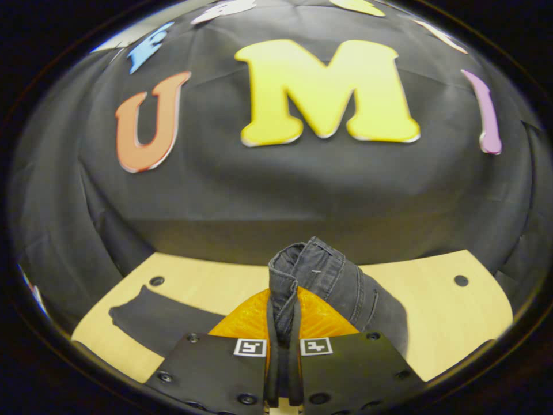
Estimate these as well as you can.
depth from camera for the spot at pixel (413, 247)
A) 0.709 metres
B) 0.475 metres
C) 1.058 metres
B)
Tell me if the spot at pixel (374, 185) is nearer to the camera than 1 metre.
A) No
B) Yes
B)
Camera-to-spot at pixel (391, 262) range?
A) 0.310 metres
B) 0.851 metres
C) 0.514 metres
C)
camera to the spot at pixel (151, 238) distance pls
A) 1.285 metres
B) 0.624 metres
B)
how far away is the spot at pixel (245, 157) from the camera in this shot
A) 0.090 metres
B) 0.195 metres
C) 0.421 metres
C)
